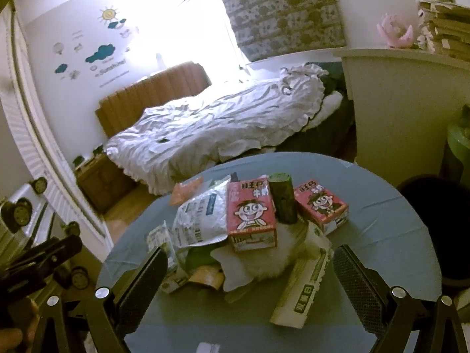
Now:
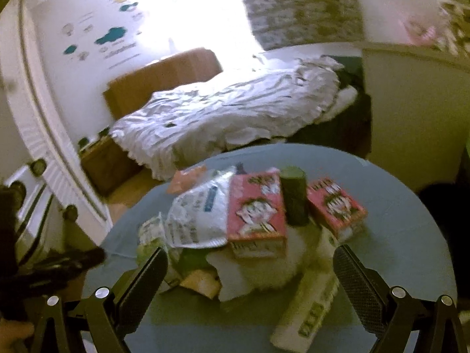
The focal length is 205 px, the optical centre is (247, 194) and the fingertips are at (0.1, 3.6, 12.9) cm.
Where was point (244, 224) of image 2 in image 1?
[241, 222]
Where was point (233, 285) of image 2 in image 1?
[235, 276]
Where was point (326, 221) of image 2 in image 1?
[312, 216]
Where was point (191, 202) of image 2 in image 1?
[194, 208]
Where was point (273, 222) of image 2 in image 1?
[264, 217]
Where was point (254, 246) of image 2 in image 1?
[250, 239]
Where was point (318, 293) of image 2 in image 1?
[308, 276]
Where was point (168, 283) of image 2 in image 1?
[176, 281]
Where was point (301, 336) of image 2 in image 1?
[297, 313]
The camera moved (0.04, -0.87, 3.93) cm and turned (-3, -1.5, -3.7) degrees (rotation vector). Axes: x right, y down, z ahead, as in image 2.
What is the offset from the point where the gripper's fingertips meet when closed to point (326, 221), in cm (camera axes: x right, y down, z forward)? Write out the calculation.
Match in image 1: (312, 216)
Lens distortion: small
Without the rotation = (312, 216) rotated by (3, 1.5, 3.7) degrees = (316, 210)
Shift in y = 210 - 221 = -11 px
Pixels from centre = 210 - 194 = 16 px
Depth = (focal length * move down - pixels from centre * move ahead) / shift = (205 * (-0.87) - 16 * 3.93) / (-11) = (-178.35 - 62.88) / (-11) = -241.23 / (-11) = 21.9 cm
Right of the camera ≈ 9.0 cm
Down from the camera ≈ 3.1 cm
From the fingertips = (right, down, depth) - fingertips = (9.0, 3.1, 21.9) - (0.1, 3.6, 12.9) = (8.9, -0.5, 9.0) cm
Between the fingers? no
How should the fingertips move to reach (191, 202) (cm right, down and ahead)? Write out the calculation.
Match in image 1: (194, 208)
Lens distortion: small
Without the rotation = (194, 208) rotated by (3, 1.5, 3.7) degrees = (199, 194)
Shift in x = 199 - 191 = 8 px, too small to triangulate
Depth by eye ≈ 23.0 cm
Right of the camera ≈ -6.5 cm
Down from the camera ≈ 0.9 cm
From the fingertips = (right, down, depth) - fingertips = (-6.5, 0.9, 23.0) - (0.1, 3.6, 12.9) = (-6.6, -2.7, 10.1) cm
Between the fingers? no
